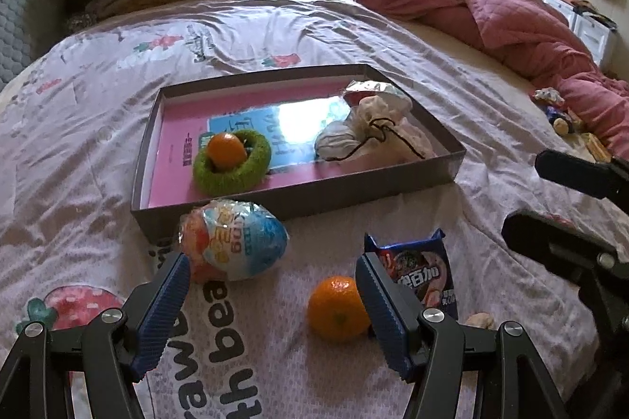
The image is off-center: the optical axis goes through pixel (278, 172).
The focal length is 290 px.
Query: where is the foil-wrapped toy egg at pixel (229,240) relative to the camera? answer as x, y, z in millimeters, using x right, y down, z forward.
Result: (-28, 36, 169)
